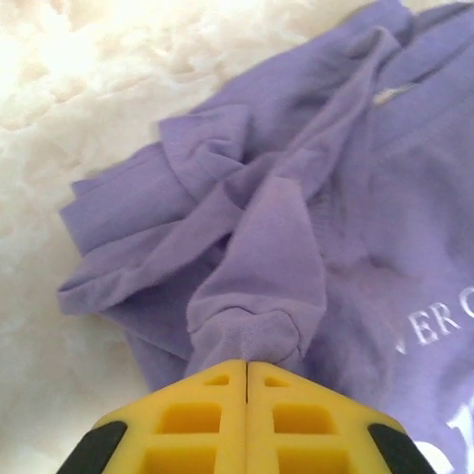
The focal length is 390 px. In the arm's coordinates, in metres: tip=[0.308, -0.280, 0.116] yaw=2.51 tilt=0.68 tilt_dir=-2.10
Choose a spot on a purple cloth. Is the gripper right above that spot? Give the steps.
Purple cloth: at (361, 237)
Spot straight below the gripper: (263, 354)
Error right in the image ~ 0.042 m
Error up in the image ~ 0.049 m
Image right, in the arm's axes = (cos(yaw), sin(yaw)) = (cos(2.51), sin(2.51)) = (-0.807, 0.590)
Image up, in the arm's axes = (-sin(yaw), cos(yaw)) = (-0.590, -0.807)
Move = error right * image right + error up * image up = 0.042 * (-0.807, 0.590) + 0.049 * (-0.590, -0.807) = (-0.063, -0.015) m
New position = tip + move = (0.308, -0.280) + (-0.063, -0.015) = (0.245, -0.295) m
Length of the move = sqrt((-0.063)**2 + (-0.015)**2) = 0.065 m
Lined up (within 0.02 m)? 0.065 >= 0.02, so no
